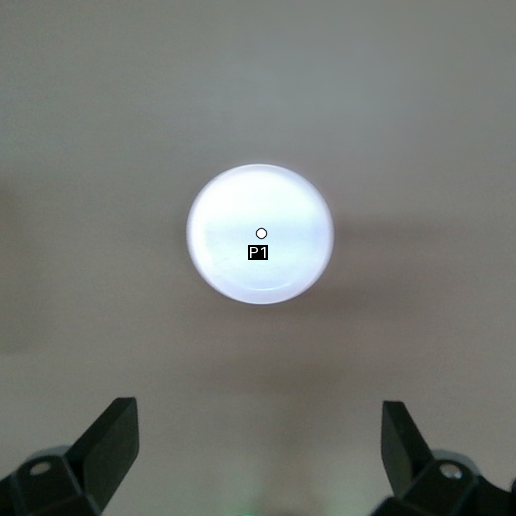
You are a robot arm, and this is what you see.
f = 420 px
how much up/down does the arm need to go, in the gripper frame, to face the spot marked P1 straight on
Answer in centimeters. 4.8 cm up.
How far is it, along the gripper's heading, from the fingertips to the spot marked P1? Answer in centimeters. Approximately 40.0 cm.
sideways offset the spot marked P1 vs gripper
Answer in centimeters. 2.4 cm left.
